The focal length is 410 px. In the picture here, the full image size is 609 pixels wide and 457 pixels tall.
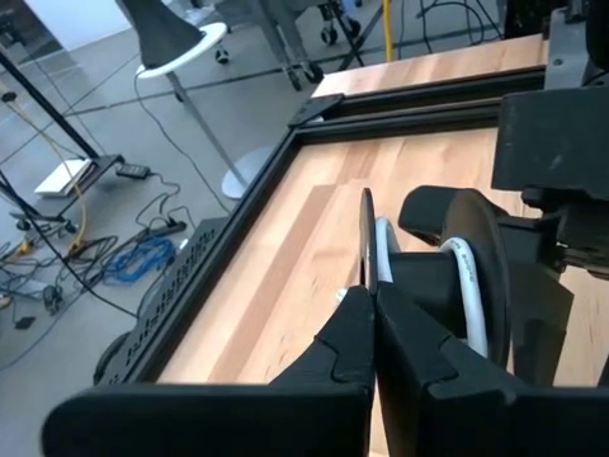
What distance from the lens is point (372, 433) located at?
251mm

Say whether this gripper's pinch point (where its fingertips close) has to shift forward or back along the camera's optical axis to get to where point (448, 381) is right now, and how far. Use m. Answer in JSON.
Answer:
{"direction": "back", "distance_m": 0.052}

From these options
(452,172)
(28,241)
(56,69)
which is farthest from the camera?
(56,69)

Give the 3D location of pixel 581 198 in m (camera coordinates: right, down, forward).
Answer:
(0.103, -0.011, 0.143)

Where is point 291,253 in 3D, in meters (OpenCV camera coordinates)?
(-0.012, 0.024, 0.400)

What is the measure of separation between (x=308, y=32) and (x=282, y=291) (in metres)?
2.89

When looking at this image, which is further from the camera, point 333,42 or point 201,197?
point 333,42

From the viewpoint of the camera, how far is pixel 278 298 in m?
0.37

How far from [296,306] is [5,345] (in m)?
2.10

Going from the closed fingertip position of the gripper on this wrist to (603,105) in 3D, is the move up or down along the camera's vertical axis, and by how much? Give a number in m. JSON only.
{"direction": "up", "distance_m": 0.056}

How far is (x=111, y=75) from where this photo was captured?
4.38 metres

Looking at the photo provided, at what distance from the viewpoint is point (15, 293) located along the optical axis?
7.148 feet

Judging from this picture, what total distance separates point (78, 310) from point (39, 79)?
12.718ft

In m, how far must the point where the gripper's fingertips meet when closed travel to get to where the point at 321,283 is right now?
0.25

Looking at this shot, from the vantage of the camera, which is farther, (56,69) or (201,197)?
(56,69)

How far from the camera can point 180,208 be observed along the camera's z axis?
6.915ft

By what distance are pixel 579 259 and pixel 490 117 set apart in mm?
276

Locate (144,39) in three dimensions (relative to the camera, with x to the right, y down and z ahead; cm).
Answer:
(-59.2, -70.0, 157.5)

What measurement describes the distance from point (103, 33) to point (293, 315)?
5609mm

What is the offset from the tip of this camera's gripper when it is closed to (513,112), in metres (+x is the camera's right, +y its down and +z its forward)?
(0.050, -0.059, 0.023)

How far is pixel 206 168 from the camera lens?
90.37 inches

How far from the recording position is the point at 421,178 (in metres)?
0.39

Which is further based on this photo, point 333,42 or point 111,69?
point 111,69

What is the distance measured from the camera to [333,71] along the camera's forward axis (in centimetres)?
246.1

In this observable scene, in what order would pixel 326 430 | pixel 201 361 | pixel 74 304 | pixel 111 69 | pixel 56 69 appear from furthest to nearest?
pixel 56 69
pixel 111 69
pixel 74 304
pixel 201 361
pixel 326 430

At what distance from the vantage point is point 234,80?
10.103 ft

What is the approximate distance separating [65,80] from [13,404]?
13.574ft
